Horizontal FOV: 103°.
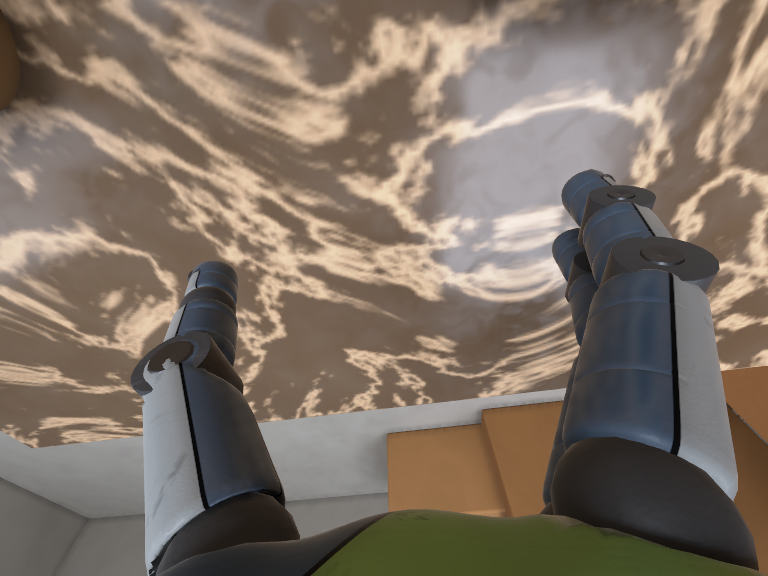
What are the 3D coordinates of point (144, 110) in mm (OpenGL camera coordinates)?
(-152, 113, -196)

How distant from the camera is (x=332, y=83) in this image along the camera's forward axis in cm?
18.9

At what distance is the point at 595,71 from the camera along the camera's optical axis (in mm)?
188

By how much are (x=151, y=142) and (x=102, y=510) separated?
3.744m

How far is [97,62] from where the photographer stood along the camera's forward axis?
18.1cm

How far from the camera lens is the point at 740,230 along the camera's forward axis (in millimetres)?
255

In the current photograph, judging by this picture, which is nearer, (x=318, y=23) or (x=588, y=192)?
(x=588, y=192)

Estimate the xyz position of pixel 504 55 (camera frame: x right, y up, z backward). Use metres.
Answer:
(0.071, 0.138, -0.182)

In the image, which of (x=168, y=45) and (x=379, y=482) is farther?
(x=379, y=482)

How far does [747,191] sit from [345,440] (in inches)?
80.87

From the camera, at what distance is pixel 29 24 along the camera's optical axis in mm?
170

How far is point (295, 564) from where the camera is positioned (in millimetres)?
34

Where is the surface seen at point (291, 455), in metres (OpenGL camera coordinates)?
(-0.613, -1.110, -2.038)

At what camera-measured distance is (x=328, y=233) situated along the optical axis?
0.250m

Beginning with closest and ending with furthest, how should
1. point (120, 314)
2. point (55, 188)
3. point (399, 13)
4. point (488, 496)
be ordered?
point (399, 13) < point (55, 188) < point (120, 314) < point (488, 496)

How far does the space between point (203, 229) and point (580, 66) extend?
28.3 centimetres

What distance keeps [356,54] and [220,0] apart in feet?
0.248

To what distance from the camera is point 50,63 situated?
0.181 metres

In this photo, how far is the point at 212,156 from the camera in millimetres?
213

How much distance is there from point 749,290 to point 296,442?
83.09 inches

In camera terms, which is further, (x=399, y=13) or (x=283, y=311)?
(x=283, y=311)

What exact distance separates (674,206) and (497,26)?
19.6 cm

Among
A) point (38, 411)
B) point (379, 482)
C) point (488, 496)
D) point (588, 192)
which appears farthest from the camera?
point (379, 482)
